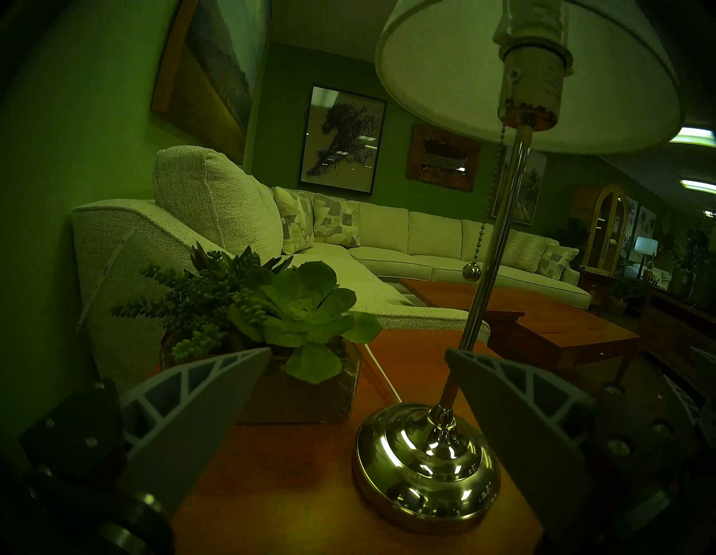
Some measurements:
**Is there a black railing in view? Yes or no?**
no

**depth from camera for the surface at (548, 301)
A rough figure will do.**
approx. 179 centimetres

